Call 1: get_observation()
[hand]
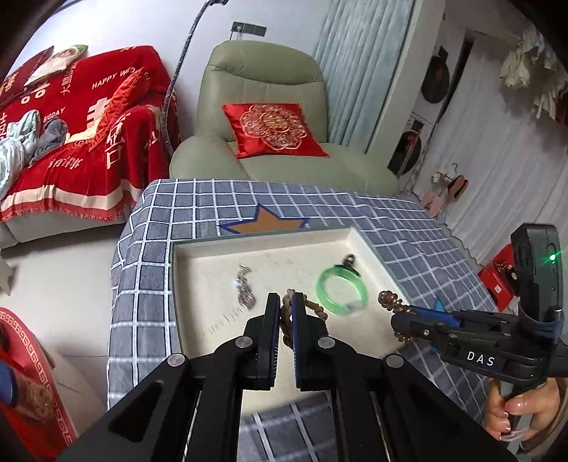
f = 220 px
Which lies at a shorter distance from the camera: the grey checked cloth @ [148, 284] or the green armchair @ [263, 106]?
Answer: The grey checked cloth is closer to the camera.
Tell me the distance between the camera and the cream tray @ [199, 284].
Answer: 25.4 centimeters.
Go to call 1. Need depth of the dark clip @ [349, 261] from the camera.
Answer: 32.6 centimeters, roughly.
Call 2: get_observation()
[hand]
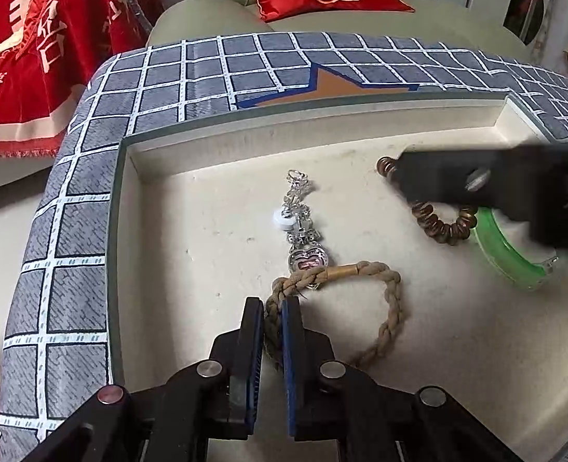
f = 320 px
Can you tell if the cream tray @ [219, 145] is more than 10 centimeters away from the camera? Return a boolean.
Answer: true
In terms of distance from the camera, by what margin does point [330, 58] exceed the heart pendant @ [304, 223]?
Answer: Point [330, 58] sits 12.7 centimeters further back.
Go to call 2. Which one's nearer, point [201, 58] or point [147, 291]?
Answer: Point [147, 291] is the nearer one.
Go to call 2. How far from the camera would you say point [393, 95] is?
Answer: About 18.2 centimeters from the camera.
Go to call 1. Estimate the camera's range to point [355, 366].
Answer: Somewhere near 6.3 centimeters.
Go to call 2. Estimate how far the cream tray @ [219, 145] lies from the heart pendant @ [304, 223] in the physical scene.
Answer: Best guess: 6.7 centimeters.
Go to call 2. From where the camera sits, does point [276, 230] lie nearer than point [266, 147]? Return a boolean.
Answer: true
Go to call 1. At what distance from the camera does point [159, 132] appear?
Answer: I'd say 63.6 centimeters.
